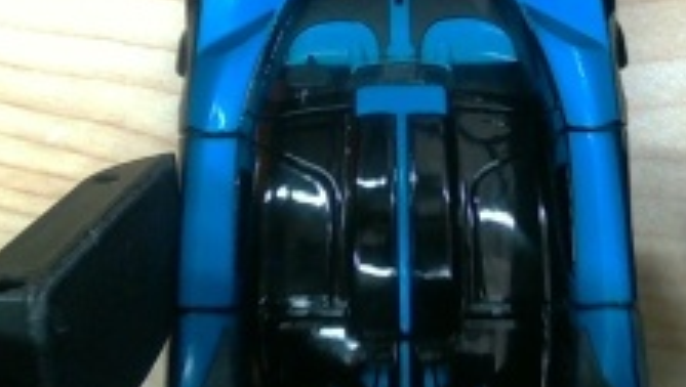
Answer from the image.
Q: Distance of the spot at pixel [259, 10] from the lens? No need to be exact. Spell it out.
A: Three inches.
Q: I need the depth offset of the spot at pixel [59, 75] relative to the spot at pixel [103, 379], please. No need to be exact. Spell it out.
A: Two inches.
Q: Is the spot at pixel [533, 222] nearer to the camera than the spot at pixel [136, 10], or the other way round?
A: The spot at pixel [533, 222].
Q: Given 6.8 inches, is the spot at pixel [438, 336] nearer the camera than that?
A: Yes.
